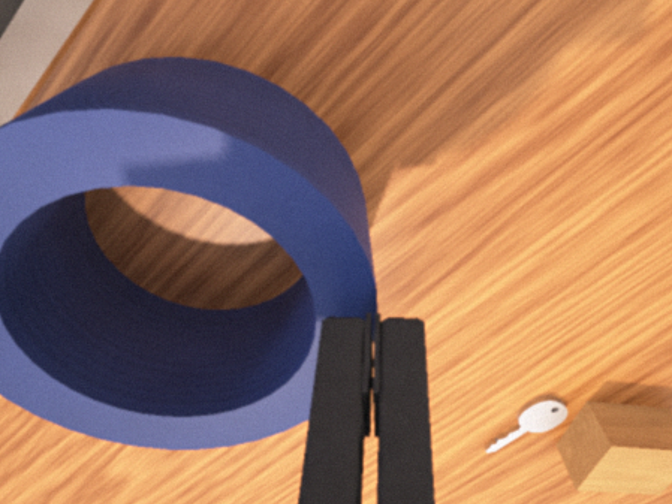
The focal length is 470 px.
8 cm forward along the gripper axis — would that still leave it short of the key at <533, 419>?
No.
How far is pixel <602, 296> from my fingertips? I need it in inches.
Estimated at 4.7 in.
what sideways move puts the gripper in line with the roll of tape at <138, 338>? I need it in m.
Just about 0.079 m left.
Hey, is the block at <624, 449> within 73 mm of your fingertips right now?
No.
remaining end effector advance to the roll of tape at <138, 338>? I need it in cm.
About 1.9 cm.
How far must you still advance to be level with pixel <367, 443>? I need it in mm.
Looks like 28 mm.
